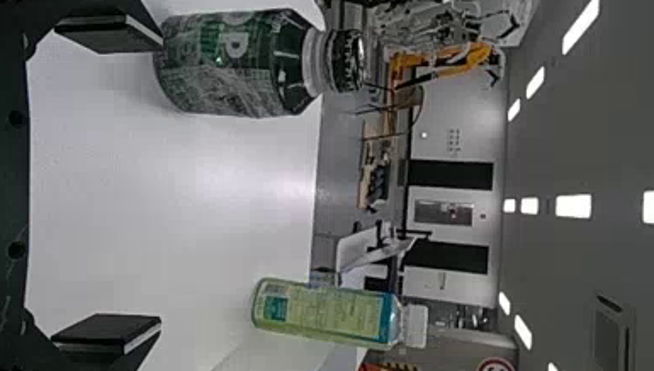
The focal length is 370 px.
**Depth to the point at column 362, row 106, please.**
Close to 4.612 m.

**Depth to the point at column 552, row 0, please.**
Close to 6.142 m.

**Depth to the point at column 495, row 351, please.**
Close to 7.589 m.

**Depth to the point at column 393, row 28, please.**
Close to 4.709 m.

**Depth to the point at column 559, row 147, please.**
Close to 5.523 m.

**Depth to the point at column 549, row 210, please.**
Close to 5.834 m.

